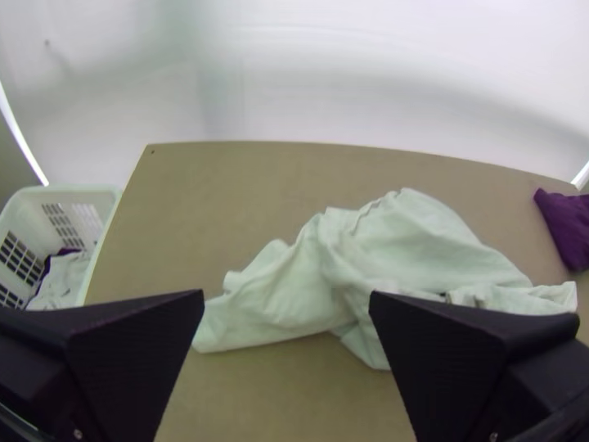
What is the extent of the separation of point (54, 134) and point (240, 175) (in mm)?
505

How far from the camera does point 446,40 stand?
0.396 meters

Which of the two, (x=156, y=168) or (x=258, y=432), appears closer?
(x=258, y=432)

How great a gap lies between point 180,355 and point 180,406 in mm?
252

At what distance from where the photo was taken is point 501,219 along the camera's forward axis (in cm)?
44.2

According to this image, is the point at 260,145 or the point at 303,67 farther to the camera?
the point at 260,145

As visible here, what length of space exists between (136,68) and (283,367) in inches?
21.47

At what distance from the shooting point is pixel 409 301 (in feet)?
0.266

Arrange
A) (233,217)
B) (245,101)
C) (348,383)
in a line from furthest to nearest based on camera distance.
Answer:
1. (245,101)
2. (233,217)
3. (348,383)

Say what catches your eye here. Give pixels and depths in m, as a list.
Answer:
- white basket (72, 196): 0.453 m
- garments (64, 282): 0.513 m

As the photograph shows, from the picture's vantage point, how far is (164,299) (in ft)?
0.255

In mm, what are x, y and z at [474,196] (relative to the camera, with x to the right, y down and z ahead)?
(356, -51, 474)

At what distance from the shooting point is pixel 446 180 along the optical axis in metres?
0.491

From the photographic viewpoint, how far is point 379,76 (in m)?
0.473

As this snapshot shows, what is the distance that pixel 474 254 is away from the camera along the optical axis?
0.322 meters

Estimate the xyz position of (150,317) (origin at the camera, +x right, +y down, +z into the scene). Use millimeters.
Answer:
(-39, 26, 66)

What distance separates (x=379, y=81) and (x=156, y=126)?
46.0cm

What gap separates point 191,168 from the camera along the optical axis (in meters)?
0.472
